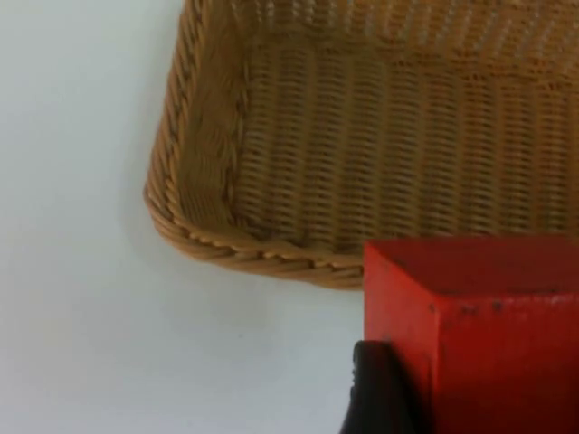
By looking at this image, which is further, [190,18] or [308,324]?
[308,324]

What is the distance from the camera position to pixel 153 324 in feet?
1.017

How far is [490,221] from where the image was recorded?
1.085 ft

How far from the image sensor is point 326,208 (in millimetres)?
326

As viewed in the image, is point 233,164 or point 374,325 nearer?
point 374,325

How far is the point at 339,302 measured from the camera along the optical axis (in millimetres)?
320

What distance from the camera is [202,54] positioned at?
291 millimetres

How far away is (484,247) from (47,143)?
0.971 feet

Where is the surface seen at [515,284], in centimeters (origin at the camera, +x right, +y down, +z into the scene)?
(3.7, 0.9, 9.2)

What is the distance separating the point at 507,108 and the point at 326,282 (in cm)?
18.3

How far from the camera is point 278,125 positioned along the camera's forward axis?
339 millimetres

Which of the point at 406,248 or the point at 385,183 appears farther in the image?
the point at 385,183

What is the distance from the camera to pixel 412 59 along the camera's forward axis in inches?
14.21

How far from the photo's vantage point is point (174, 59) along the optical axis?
286 millimetres

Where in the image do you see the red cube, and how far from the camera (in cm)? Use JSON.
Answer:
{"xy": [479, 335], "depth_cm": 8.7}

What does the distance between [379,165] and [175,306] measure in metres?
0.147

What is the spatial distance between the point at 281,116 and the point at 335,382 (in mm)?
160

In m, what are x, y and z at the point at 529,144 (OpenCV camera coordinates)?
(0.147, -0.052, 0.349)
